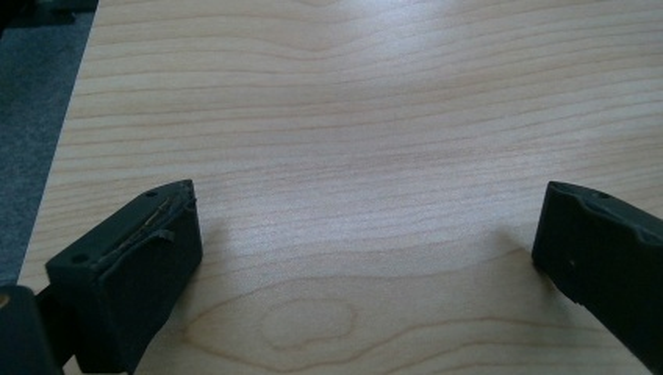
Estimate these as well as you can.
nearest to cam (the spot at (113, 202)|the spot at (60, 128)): The spot at (113, 202)
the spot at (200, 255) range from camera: 4 inches
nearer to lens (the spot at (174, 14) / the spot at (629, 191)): The spot at (629, 191)
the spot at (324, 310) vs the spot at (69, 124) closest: The spot at (324, 310)
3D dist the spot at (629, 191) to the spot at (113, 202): 6 inches
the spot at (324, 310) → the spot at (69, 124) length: 4 inches
